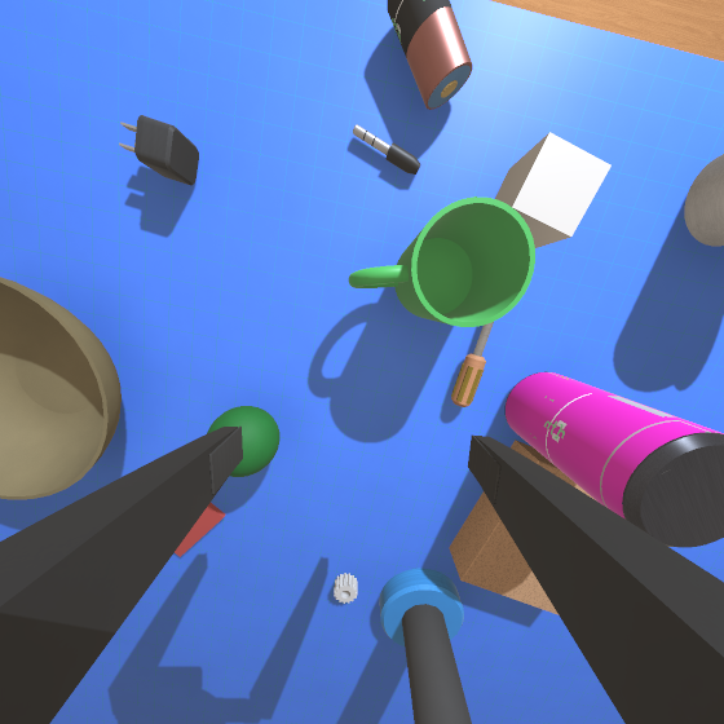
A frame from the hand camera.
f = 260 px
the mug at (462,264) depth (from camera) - 21.6 cm
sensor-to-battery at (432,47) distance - 16.3 cm
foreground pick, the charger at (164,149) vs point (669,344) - the charger at (164,149)
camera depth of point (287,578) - 29.2 cm
